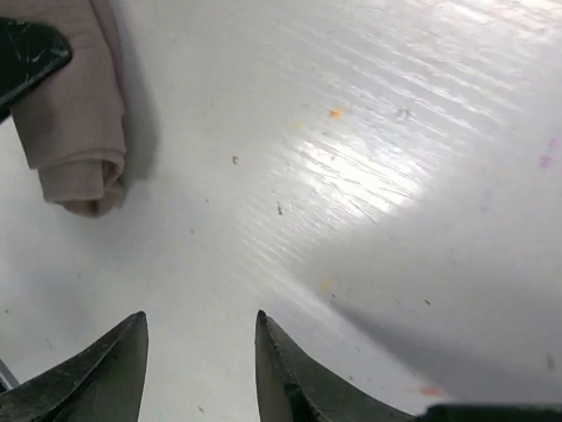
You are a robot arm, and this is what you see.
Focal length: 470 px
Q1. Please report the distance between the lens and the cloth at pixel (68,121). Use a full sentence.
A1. In camera coordinates, the cloth at pixel (68,121) has a depth of 7.4 inches.

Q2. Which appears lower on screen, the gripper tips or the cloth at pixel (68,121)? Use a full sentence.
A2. In the photo, the gripper tips appear lower than the cloth at pixel (68,121).

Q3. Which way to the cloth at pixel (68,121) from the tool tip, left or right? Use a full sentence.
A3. To grasp the cloth at pixel (68,121), the jaws have to slide left.

